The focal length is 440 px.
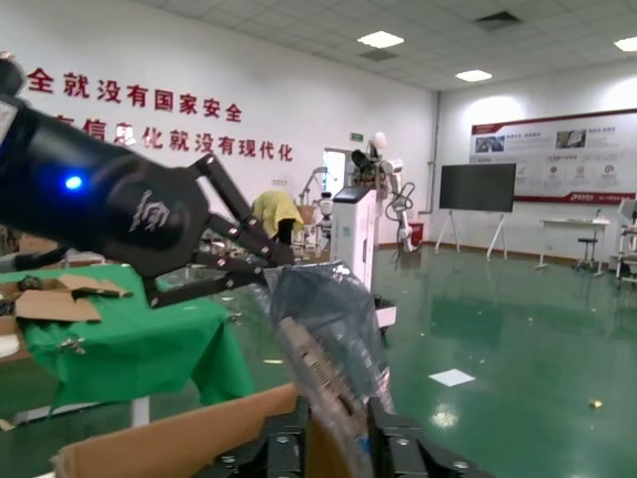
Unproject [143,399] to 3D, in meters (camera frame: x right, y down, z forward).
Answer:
(-0.590, 0.544, 1.443)

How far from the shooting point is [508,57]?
732.3cm

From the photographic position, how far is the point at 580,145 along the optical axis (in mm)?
7307

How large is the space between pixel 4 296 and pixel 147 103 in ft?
17.138

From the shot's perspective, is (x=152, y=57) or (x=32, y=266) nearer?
(x=32, y=266)

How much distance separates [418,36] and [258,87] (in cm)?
261.9

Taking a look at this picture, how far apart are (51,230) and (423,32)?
7.246 m

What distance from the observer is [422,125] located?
8979 mm

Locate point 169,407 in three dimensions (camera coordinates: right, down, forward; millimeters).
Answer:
(-780, 883, 2236)

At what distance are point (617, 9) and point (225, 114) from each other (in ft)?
18.189

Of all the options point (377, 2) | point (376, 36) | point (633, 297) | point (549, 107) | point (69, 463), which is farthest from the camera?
point (549, 107)

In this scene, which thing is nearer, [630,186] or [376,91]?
[630,186]

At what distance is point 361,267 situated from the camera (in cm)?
329.7

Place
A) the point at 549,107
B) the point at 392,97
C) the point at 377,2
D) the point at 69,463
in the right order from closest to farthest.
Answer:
the point at 69,463
the point at 377,2
the point at 549,107
the point at 392,97

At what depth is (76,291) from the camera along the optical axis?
163.8 centimetres

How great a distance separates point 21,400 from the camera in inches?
89.38

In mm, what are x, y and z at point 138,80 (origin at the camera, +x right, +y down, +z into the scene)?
(-2498, -2197, 6020)

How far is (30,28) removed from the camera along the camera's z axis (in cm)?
531.9

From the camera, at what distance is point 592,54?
7111mm

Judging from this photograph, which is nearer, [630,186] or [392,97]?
[630,186]

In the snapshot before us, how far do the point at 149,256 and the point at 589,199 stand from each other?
8306mm

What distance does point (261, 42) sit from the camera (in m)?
7.022

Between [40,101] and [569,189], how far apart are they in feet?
26.455
